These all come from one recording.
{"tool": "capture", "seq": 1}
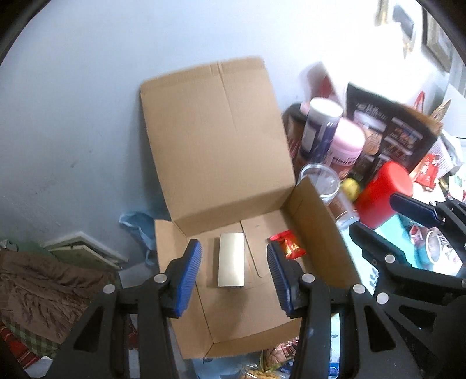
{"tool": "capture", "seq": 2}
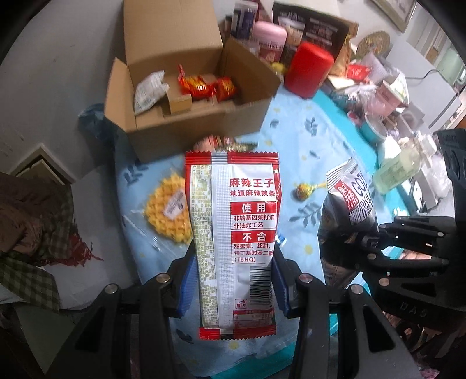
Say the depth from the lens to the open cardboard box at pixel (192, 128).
Around 9.5in.

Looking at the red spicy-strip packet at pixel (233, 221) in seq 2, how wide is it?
Around 1.8in.

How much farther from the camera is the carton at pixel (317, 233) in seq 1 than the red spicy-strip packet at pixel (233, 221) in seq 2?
7.0in.

